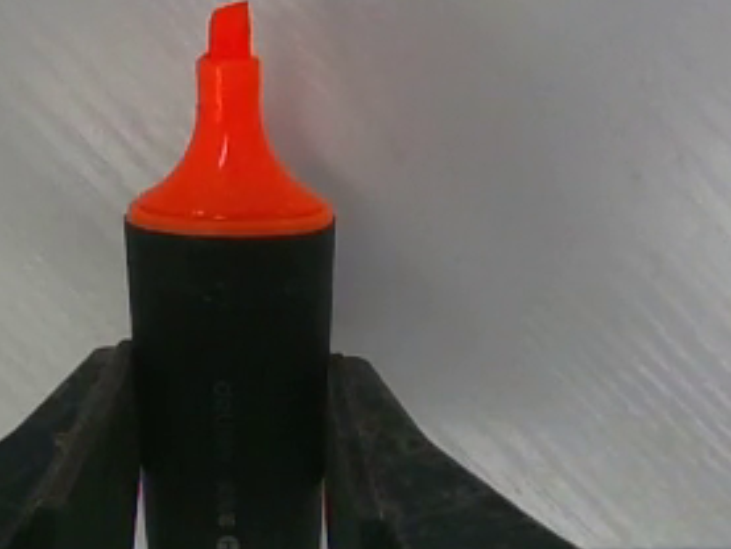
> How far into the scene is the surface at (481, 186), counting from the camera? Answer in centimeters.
15.0 cm
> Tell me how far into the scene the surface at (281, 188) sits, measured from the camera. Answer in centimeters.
13.2 cm
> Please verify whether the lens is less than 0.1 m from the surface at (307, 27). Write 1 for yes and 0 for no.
0
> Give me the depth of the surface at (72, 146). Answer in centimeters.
15.4 cm
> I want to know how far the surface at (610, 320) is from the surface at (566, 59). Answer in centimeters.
3.8 cm
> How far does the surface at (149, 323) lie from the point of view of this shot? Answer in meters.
0.134 m
